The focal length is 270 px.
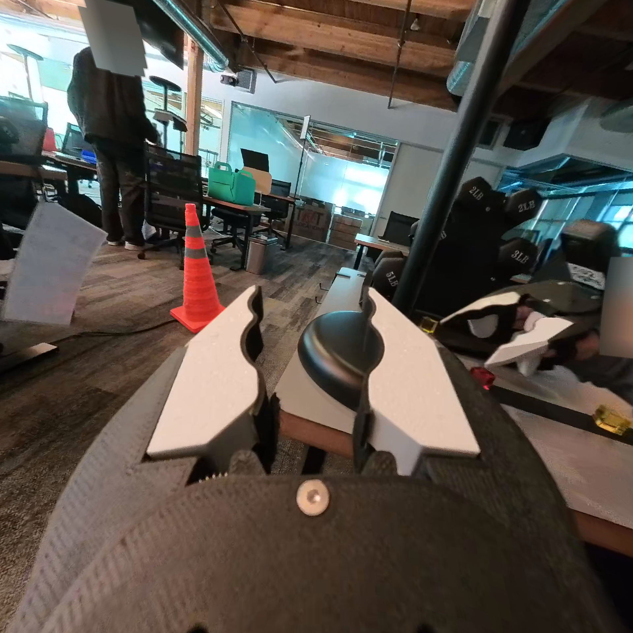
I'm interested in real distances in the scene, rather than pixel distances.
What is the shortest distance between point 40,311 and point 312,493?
140.4 centimetres

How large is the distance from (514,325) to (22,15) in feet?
27.528

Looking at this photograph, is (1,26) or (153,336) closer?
(153,336)

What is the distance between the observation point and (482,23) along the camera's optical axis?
2294 millimetres

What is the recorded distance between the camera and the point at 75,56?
7.072ft

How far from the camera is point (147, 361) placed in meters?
1.296

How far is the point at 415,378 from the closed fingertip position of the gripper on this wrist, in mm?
85

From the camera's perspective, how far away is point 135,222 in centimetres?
264.2

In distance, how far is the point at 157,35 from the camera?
156.65 inches

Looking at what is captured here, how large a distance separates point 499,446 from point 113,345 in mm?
1675

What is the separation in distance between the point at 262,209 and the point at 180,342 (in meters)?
1.978

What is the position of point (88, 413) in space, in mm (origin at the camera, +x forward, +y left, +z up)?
(969, 832, -355)

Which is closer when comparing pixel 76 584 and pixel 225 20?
pixel 76 584

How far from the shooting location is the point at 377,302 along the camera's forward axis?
11.9cm

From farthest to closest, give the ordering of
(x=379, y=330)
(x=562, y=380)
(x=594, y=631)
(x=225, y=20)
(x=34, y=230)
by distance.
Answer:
1. (x=225, y=20)
2. (x=34, y=230)
3. (x=562, y=380)
4. (x=379, y=330)
5. (x=594, y=631)

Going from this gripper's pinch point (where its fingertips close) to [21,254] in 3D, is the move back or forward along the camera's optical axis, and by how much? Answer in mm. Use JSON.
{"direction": "forward", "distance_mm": 751}

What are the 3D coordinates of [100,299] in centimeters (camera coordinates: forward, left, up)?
(172.7, 140.3, 11.3)

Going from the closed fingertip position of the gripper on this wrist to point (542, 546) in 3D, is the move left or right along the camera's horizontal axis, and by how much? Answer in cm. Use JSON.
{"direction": "right", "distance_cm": 4.0}

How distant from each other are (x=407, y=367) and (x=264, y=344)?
165.4 cm

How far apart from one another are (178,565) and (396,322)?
0.298ft

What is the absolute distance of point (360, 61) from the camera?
4878mm

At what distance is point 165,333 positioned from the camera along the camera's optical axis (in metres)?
1.546

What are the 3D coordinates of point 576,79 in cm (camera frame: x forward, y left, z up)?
(362.2, -354.1, 322.6)

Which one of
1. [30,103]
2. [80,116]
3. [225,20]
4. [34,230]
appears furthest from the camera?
[225,20]

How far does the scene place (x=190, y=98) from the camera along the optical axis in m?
4.641

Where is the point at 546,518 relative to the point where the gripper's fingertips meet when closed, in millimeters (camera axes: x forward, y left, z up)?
(-101, -44, -54)

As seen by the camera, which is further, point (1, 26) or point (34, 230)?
point (1, 26)
